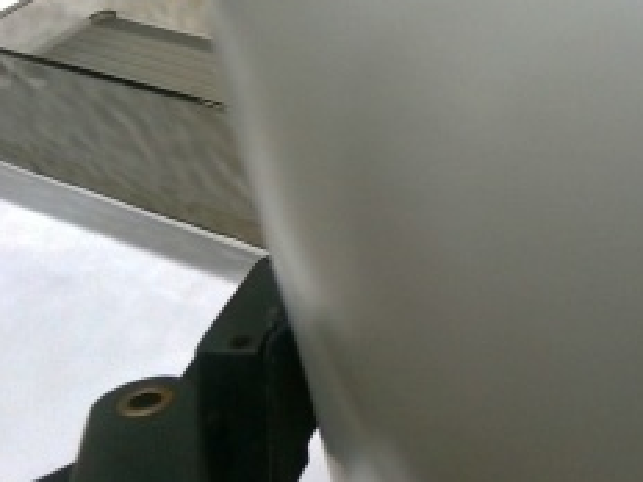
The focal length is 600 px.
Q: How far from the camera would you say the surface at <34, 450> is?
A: 22.9 centimeters.
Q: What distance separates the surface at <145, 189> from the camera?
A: 29.0 centimeters.
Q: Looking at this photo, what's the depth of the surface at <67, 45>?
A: 43.0 centimeters.
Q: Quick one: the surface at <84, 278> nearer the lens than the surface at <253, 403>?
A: No.
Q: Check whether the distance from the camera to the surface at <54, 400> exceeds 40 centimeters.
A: No.
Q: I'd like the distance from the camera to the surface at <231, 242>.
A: 28.5 centimeters.
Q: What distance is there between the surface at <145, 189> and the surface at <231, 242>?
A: 4.5 centimeters.
